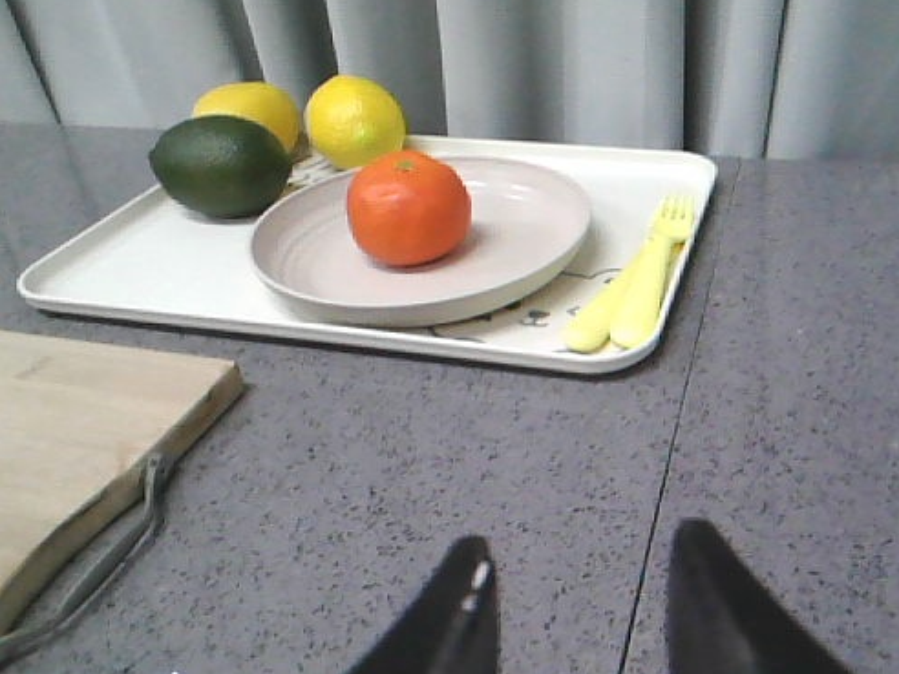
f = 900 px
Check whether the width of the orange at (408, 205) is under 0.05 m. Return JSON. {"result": false}
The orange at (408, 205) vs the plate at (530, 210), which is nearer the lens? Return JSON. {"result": "orange"}
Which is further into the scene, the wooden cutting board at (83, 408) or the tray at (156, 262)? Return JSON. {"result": "tray"}
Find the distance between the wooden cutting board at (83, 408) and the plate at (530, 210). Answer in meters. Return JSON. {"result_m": 0.293}
